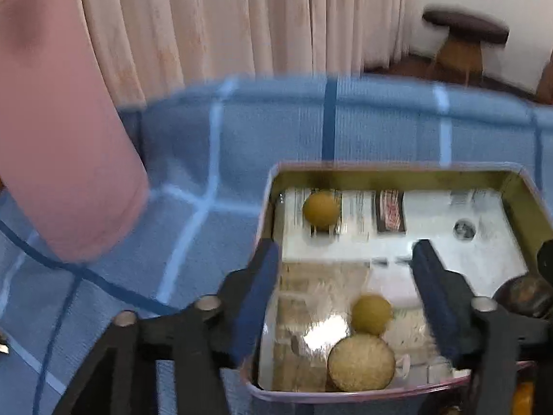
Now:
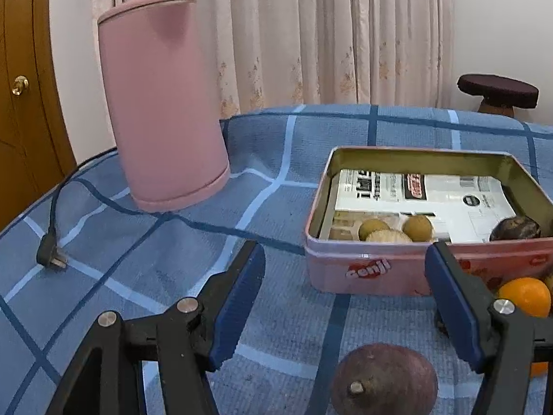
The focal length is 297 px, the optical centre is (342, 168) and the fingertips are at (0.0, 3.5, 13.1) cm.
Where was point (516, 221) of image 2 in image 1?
[526, 288]
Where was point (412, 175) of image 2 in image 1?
[387, 193]
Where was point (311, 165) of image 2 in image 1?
[248, 173]
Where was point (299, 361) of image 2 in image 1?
out of view
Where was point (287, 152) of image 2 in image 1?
[215, 158]
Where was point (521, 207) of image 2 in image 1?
[524, 233]
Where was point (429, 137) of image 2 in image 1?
[409, 134]
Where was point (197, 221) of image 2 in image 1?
[113, 283]
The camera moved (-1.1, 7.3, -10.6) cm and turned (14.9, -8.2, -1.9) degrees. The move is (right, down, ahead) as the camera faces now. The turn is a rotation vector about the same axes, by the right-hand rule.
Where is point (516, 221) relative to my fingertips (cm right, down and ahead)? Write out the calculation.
Same point in image 1: (526, 288)
Lens distortion: too large to triangulate
Depth by eye ≈ 21.7 cm
Right of the camera ≈ 14.6 cm
Down from the camera ≈ 4.4 cm
Offset = (right, down, depth) − fingertips = (14.6, 4.4, 21.7) − (0.0, 3.5, 13.1) = (14.6, 0.9, 8.6) cm
If I closed now, would that point be between the fingertips? no
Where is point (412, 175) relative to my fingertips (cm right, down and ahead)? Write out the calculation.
Same point in image 1: (387, 193)
Lens distortion: small
With the camera's turn undone = (387, 193) rotated by (-14.9, 8.2, 1.9) degrees = (434, 279)
Parallax in y = 279 − 175 = 104 px
Pixels from centre = 279 − 168 = 111 px
Depth = (focal length × move down − pixels from centre × move ahead) / parallax = (297 × 7.3 − 111 × (-10.6)) / 104 = (2168.1 − (-1176.6)) / 104 = 3344.7 / 104 = 32.2 cm
Right of the camera = (x − centre x) × depth / focal length = (412 − 342) × 32.2 / 297 = 7.6 cm
Down from the camera = (y − centre y) × depth / focal length = (175 − 168) × 32.2 / 297 = 0.8 cm
Offset = (right, down, depth) − fingertips = (7.6, 0.8, 32.2) − (0.0, 3.5, 13.1) = (7.6, -2.7, 19.1) cm
If I closed now, would that point be between the fingertips? no
